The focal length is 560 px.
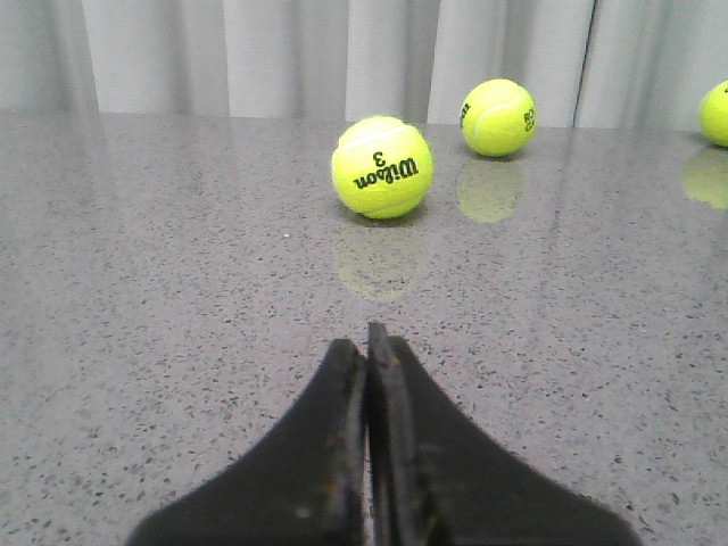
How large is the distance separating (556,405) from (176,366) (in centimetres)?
15.7

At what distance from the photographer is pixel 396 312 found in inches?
10.98

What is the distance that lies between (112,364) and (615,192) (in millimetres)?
373

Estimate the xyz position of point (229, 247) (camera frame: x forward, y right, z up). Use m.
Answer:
(0.347, -0.085, 0.000)

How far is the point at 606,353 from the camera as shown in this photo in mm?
249

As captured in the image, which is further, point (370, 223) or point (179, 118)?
point (179, 118)

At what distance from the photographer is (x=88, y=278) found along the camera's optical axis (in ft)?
1.019

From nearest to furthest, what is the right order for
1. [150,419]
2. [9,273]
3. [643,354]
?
[150,419]
[643,354]
[9,273]

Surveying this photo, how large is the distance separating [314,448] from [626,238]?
1.100ft

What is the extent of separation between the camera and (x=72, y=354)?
0.248 meters

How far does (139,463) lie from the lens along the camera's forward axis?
0.633 ft

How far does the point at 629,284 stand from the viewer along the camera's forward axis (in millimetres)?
305

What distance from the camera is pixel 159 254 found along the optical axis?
339 millimetres

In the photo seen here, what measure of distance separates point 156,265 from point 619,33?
20.55 inches

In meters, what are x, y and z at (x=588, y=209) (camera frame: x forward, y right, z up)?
(0.405, 0.162, 0.027)

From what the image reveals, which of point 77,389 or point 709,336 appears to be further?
point 709,336

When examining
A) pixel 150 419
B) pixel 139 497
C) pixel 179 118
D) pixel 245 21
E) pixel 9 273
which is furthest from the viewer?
pixel 179 118

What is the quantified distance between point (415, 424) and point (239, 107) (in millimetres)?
621

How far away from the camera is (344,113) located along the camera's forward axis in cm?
65.0

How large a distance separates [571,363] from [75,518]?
19.4 cm

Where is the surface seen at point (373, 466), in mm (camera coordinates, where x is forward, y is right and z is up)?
(110, 2, -43)

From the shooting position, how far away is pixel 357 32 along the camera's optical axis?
0.602 m

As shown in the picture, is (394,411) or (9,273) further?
(9,273)
